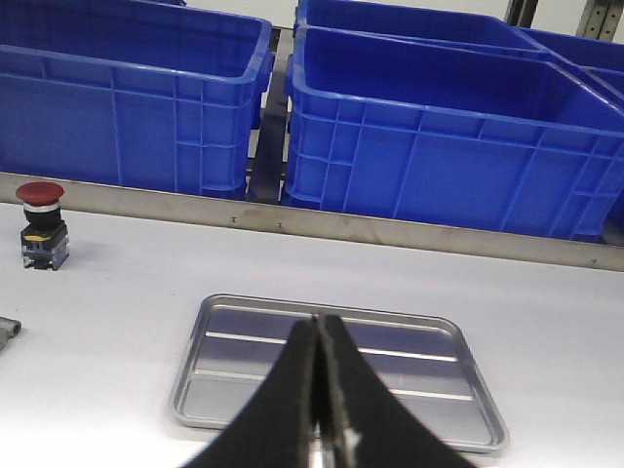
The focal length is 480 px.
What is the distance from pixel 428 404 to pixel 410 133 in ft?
0.961

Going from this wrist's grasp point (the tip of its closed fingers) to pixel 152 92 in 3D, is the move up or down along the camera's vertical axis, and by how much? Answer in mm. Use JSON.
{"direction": "up", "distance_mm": 170}

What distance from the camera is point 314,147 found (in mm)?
549

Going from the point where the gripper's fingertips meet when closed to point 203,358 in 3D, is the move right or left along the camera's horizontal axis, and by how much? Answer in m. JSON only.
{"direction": "left", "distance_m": 0.085}

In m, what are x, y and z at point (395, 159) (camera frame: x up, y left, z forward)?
(0.073, -0.100, 0.555)

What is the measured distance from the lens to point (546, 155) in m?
0.550

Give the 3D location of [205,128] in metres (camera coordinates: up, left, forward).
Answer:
(0.105, 0.115, 0.534)

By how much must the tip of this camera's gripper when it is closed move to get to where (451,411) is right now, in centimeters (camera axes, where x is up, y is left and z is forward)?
(-10.9, -10.3, 24.3)

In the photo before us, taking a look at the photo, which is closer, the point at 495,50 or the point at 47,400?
the point at 47,400

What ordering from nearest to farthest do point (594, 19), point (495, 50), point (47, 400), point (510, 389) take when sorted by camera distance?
1. point (47, 400)
2. point (510, 389)
3. point (495, 50)
4. point (594, 19)

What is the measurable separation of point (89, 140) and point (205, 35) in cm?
31.6

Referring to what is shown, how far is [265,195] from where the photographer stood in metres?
0.599

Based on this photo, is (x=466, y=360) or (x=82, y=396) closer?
(x=82, y=396)

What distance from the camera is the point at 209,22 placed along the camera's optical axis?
0.759m

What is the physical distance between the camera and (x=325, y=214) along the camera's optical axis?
0.584 meters

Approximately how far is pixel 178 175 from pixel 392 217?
0.264m

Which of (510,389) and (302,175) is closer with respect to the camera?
(510,389)

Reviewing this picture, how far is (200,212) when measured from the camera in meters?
0.580

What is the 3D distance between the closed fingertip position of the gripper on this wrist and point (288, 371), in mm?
30

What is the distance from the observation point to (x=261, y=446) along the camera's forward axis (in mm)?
66

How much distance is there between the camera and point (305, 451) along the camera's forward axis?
0.211ft

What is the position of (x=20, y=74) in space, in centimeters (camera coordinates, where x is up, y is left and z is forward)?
(15.4, 29.9, 50.2)

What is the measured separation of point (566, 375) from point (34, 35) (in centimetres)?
85.8

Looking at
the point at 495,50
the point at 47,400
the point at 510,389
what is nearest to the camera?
the point at 47,400

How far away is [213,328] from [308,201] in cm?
22.7

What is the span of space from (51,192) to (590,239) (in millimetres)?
627

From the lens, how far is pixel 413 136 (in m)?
0.539
